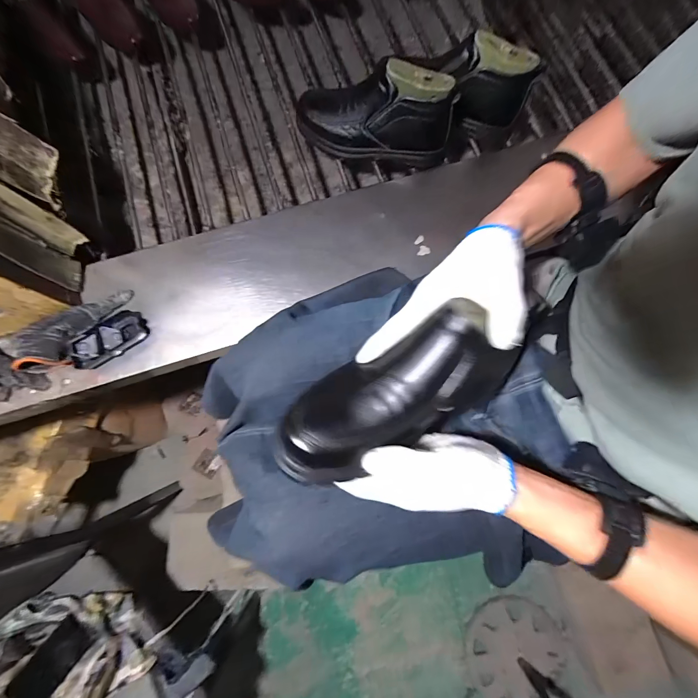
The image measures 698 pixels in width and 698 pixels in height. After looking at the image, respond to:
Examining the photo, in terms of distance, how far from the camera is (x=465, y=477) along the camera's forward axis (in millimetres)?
301

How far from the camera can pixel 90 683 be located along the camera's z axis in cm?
60.3

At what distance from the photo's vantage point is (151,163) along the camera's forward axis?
0.74 m

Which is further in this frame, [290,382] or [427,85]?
[427,85]

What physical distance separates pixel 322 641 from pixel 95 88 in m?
1.59

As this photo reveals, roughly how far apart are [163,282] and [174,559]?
72.6 centimetres

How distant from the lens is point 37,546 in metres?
0.63

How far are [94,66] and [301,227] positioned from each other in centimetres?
65.2

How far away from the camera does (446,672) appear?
1.02 meters

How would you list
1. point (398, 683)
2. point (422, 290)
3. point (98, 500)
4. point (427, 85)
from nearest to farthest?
point (422, 290), point (427, 85), point (398, 683), point (98, 500)

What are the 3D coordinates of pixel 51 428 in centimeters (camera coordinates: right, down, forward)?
(-67.2, 17.9, 76.1)

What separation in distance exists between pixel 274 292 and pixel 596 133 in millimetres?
454

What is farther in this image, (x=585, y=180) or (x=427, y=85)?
(x=427, y=85)

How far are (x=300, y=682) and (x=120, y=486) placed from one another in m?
0.82

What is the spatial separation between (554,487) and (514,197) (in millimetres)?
284

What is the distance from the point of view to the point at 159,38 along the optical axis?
30.63 inches

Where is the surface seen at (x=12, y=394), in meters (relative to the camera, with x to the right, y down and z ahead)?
(-0.518, 0.070, 0.518)

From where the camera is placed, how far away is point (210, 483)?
1.09m

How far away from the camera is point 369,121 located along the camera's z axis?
1.873 ft

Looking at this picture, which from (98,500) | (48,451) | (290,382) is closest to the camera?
(290,382)

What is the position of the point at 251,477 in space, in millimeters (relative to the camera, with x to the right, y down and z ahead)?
(-110, 145, 379)

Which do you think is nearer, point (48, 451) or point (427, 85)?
point (427, 85)

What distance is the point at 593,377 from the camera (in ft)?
1.09
